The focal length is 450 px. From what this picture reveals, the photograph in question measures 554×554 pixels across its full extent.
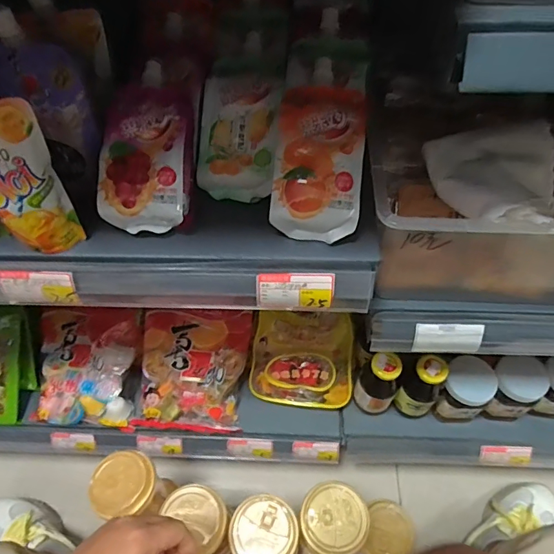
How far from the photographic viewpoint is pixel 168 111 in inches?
17.07

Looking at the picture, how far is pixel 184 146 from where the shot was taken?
1.378ft

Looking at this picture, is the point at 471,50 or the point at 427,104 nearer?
the point at 471,50

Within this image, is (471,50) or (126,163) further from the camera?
(126,163)

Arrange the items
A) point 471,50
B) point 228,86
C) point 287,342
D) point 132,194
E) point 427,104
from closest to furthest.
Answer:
point 471,50 → point 132,194 → point 228,86 → point 427,104 → point 287,342

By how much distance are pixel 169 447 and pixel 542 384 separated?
1.881ft

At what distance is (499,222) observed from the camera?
1.226ft

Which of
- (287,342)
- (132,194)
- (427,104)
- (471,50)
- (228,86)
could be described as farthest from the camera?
(287,342)

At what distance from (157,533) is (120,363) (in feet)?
1.291

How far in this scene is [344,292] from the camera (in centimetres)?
42.7

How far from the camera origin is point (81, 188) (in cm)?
47.7

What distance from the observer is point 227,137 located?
0.450 meters

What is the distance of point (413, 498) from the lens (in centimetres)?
80.8

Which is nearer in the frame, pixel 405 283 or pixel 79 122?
pixel 79 122

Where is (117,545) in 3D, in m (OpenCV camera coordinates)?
(-0.125, 0.211, 0.355)

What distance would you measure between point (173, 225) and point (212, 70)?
0.550 feet

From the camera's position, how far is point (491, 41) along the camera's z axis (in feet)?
0.786

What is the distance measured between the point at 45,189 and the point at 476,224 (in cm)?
36.4

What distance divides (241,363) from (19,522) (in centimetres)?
43.8

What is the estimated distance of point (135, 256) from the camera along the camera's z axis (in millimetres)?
444

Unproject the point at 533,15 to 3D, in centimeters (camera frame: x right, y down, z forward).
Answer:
(13.7, -14.0, 24.2)

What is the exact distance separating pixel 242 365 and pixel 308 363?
118mm

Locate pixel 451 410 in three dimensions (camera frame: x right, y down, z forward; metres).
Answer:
(0.266, 0.205, 0.690)
